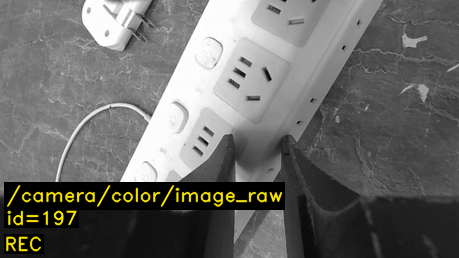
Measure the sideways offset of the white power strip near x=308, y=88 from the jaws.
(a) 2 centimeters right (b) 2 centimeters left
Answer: (a) 2 centimeters right
